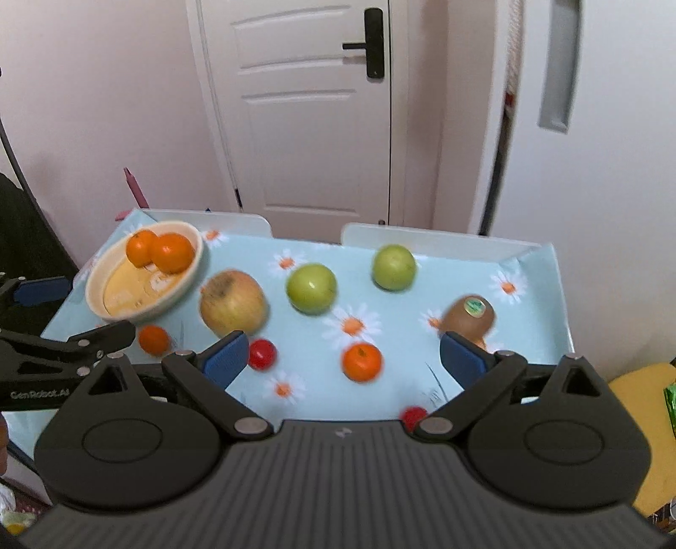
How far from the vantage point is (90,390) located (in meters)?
0.06

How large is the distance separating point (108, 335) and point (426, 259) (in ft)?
1.19

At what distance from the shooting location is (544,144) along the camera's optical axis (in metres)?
0.34

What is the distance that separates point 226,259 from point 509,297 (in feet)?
1.25

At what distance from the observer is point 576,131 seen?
1.004ft

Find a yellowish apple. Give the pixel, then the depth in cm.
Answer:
[233,308], 29.3 cm

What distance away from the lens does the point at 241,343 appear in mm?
123

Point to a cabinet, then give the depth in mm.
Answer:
(592, 127), 292 mm

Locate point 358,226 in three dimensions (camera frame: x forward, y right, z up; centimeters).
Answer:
(40.9, 2.2, 4.3)

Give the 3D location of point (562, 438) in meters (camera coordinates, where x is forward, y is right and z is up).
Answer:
(0.044, 0.044, -0.036)

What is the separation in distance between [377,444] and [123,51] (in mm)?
1233

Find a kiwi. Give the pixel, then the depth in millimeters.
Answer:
[469, 318], 291 millimeters

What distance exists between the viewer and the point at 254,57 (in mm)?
1045

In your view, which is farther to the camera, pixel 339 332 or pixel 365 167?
pixel 365 167

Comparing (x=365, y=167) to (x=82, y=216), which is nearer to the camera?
(x=82, y=216)

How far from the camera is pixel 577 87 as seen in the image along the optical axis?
26.7 cm

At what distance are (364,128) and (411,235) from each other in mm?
916

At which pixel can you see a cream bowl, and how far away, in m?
(192, 270), 0.368 m

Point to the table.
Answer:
(317, 255)

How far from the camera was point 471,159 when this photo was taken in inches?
18.25

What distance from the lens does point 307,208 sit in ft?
4.96

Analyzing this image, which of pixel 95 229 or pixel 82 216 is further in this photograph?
pixel 95 229
